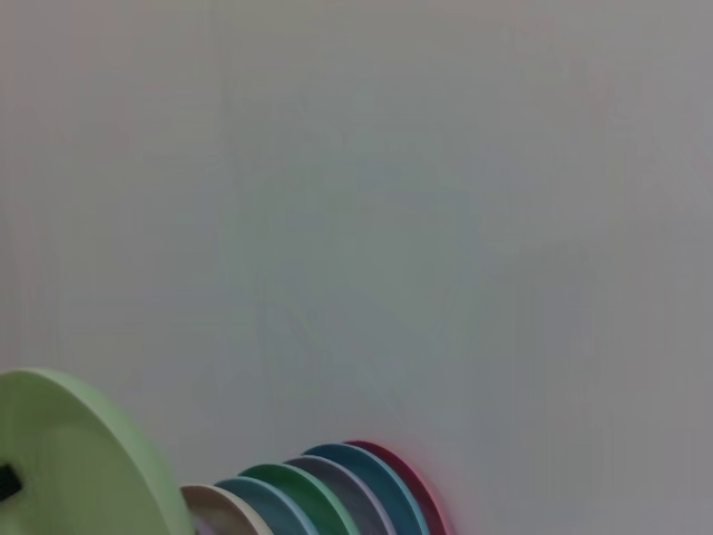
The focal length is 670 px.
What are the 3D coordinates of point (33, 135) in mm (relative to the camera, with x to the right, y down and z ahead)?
(-456, -185, 941)

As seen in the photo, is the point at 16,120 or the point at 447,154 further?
the point at 16,120

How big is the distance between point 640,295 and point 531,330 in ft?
0.286

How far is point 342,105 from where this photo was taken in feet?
2.065

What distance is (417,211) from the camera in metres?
0.593

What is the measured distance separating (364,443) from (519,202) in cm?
26.3

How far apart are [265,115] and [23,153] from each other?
1.534ft

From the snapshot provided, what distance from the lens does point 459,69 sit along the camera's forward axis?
0.558 m

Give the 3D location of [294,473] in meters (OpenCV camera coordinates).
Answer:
(-0.055, 0.161, 0.533)

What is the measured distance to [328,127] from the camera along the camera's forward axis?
64.2cm

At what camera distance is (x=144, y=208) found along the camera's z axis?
32.09 inches

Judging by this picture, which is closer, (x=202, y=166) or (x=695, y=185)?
(x=695, y=185)

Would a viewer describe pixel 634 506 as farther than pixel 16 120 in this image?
No

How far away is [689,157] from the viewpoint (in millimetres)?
461

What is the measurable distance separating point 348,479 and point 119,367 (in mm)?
453

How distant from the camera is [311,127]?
65.4cm

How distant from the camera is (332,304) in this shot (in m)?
0.664

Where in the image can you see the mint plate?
(77, 457)
